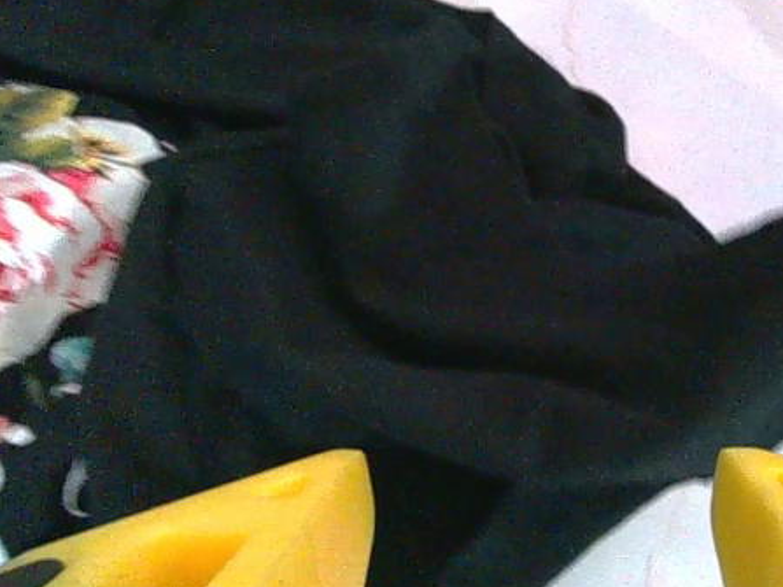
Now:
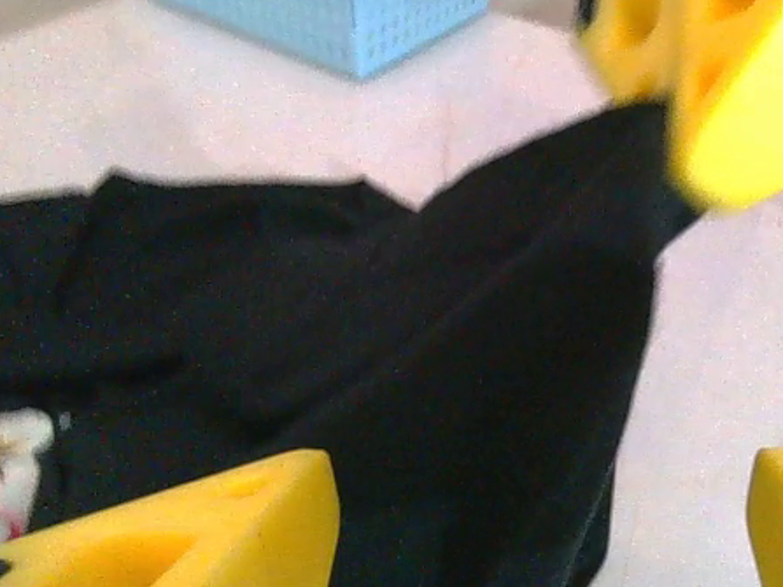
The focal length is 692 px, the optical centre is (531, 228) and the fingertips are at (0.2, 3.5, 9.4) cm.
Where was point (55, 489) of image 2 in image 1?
[162, 216]
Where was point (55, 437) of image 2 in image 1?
[160, 156]
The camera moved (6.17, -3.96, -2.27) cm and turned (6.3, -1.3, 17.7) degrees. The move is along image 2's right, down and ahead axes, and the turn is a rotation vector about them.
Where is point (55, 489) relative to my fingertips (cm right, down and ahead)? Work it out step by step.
Same point in image 1: (162, 216)
Lens distortion: small
Without the rotation = (162, 216) rotated by (-6.3, 1.3, -17.7) degrees = (203, 402)
Parallax in x = 203 - 55 = 148 px
Pixels from centre = 203 - 531 = -328 px
Depth = (focal length × move right - pixels from centre × move ahead) / parallax = (692 × 6.17 - (-328) × (-2.27)) / 148 = (4269.64 - 744.56) / 148 = 3525.08 / 148 = 23.8 cm
Right of the camera ≈ -16.6 cm
Down from the camera ≈ 9.1 cm
Offset = (right, down, depth) - fingertips = (-16.6, 9.1, 23.8) - (0.2, 3.5, 9.4) = (-16.8, 5.6, 14.4) cm
Would the fingertips close on that exact spot? no
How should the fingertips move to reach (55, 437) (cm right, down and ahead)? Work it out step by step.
Same point in image 1: (160, 156)
Lens distortion: small
Without the rotation = (160, 156) rotated by (-6.3, 1.3, -17.7) degrees = (186, 344)
Parallax in x = 186 - 55 = 131 px
Pixels from centre = 186 - 531 = -345 px
Depth = (focal length × move right - pixels from centre × move ahead) / parallax = (692 × 6.17 - (-345) × (-2.27)) / 131 = (4269.64 - 783.15) / 131 = 3486.49 / 131 = 26.6 cm
Right of the camera ≈ -18.6 cm
Down from the camera ≈ 8.1 cm
Offset = (right, down, depth) - fingertips = (-18.6, 8.1, 26.6) - (0.2, 3.5, 9.4) = (-18.8, 4.6, 17.2) cm
Would the fingertips close on that exact spot? no
